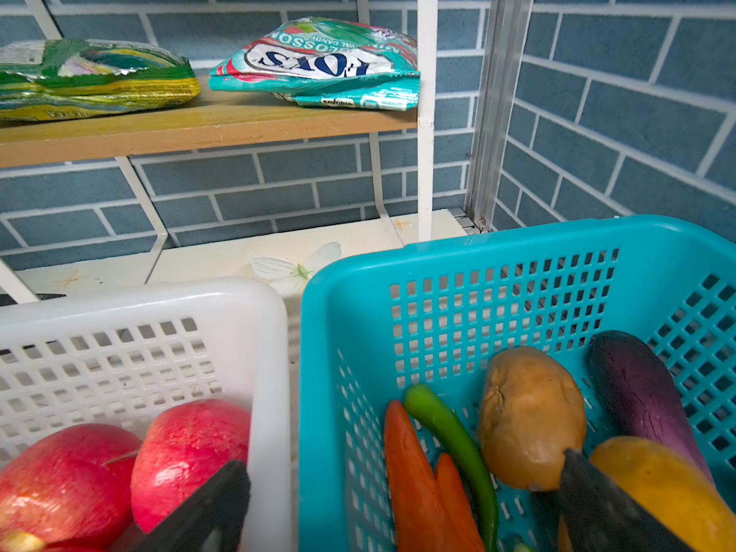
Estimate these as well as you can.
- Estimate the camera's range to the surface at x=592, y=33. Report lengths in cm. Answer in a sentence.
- From the lens, the surface at x=592, y=33 is about 26.8 centimeters away.
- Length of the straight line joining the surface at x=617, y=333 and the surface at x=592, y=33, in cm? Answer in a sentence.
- Going straight from the surface at x=617, y=333 to the surface at x=592, y=33 covers 24.3 centimeters.
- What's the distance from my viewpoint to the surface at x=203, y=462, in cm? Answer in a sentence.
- Relative to the camera, the surface at x=203, y=462 sits at a depth of 15.3 centimeters.
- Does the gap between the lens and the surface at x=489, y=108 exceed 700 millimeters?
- No.
